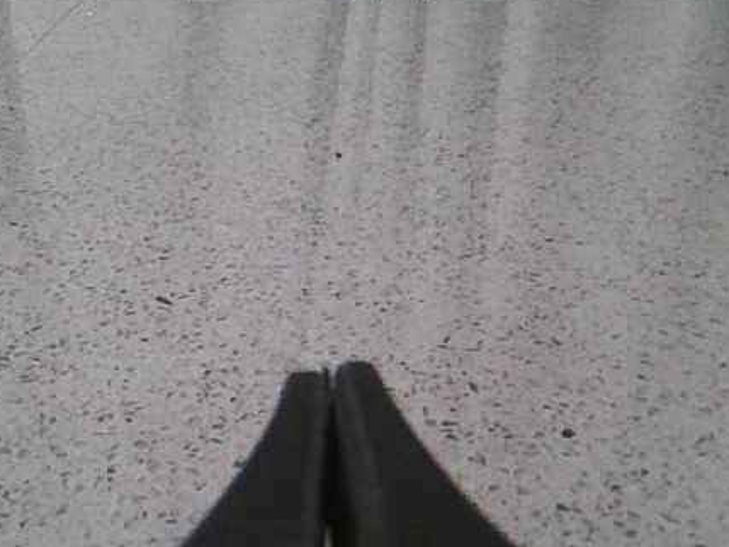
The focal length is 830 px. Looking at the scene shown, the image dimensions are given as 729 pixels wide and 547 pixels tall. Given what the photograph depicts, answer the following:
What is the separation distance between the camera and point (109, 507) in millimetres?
195

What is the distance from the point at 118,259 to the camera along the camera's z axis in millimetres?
282

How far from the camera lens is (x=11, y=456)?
0.679 feet

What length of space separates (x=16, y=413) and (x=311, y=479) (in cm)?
15.9

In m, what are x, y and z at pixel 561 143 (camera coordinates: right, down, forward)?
(0.087, -0.057, 0.366)

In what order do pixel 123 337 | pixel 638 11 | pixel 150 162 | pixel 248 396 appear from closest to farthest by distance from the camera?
1. pixel 248 396
2. pixel 123 337
3. pixel 150 162
4. pixel 638 11

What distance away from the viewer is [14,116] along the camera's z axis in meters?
0.39

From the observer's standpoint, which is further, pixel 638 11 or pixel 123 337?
pixel 638 11

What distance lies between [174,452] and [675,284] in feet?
0.55

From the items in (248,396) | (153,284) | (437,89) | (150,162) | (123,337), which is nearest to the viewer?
(248,396)

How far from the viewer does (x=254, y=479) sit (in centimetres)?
8.6

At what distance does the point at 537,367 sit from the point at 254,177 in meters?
0.15

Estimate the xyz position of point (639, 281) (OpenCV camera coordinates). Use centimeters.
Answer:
(9.0, 0.2, 27.7)

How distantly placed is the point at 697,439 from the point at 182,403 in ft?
0.43

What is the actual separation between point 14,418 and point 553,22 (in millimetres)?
417

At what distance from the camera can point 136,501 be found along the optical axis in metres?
0.20

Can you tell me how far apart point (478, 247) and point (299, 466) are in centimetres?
21.1

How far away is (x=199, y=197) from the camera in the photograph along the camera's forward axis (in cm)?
31.9

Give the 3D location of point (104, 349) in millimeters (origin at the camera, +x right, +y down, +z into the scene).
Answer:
(-75, 22, 242)

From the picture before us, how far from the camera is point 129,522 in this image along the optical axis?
0.630 ft

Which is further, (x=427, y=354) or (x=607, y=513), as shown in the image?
(x=427, y=354)

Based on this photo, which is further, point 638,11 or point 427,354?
point 638,11

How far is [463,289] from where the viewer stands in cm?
27.0
